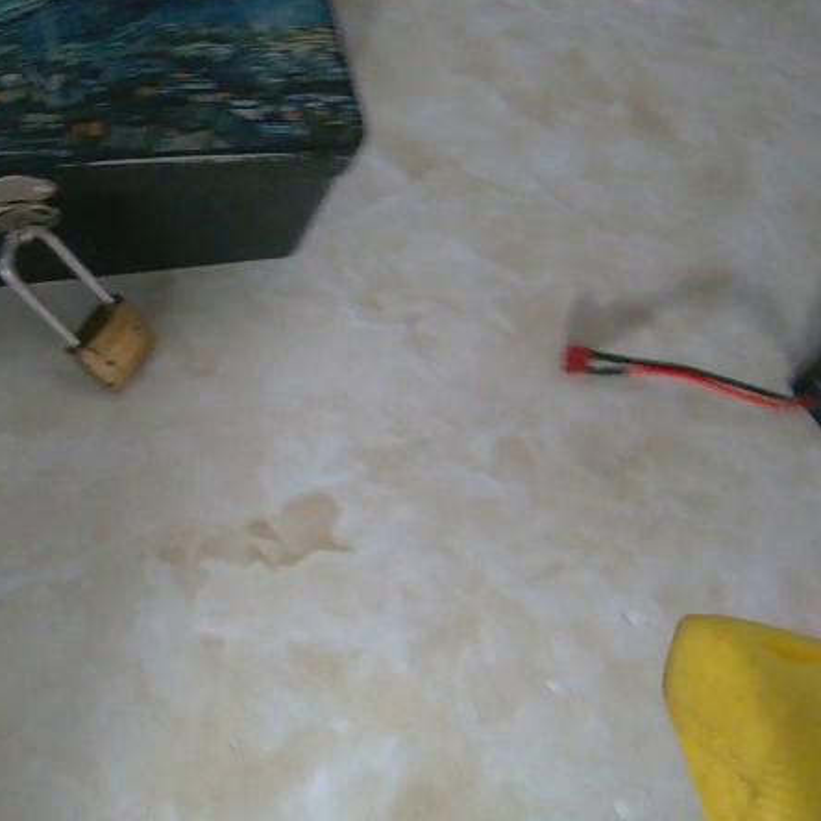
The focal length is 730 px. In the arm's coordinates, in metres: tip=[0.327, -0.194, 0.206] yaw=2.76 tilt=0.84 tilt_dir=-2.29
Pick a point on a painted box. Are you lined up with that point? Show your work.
Painted box: at (43, 45)
Spot straight below the gripper: (142, 630)
Error right in the picture: about -0.055 m
Error up in the picture: about 0.184 m
Picture right, in the arm's axes = (cos(yaw), sin(yaw)) = (cos(2.76), sin(2.76)) = (-0.928, 0.372)
Picture up, in the arm's axes = (-sin(yaw), cos(yaw)) = (-0.372, -0.928)
Move = error right * picture right + error up * picture up = -0.055 * (-0.928, 0.372) + 0.184 * (-0.372, -0.928) = (-0.017, -0.191) m
Goal = tip + move = (0.327, -0.194) + (-0.017, -0.191) = (0.310, -0.385) m
Distance to move = sqrt((-0.017)^2 + (-0.191)^2) = 0.192 m
Lined up (within 0.02 m)? 0.192 >= 0.02, so no
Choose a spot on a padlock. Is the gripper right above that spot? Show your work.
Padlock: at (111, 343)
Spot straight below the gripper: (142, 630)
Error right in the picture: about -0.022 m
Error up in the picture: about 0.105 m
Picture right, in the arm's axes = (cos(yaw), sin(yaw)) = (cos(2.76), sin(2.76)) = (-0.928, 0.372)
Picture up, in the arm's axes = (-sin(yaw), cos(yaw)) = (-0.372, -0.928)
Move = error right * picture right + error up * picture up = -0.022 * (-0.928, 0.372) + 0.105 * (-0.372, -0.928) = (-0.019, -0.106) m
Goal = tip + move = (0.327, -0.194) + (-0.019, -0.106) = (0.308, -0.300) m
Distance to move = sqrt((-0.019)^2 + (-0.106)^2) = 0.108 m
Lined up (within 0.02 m)? 0.108 >= 0.02, so no
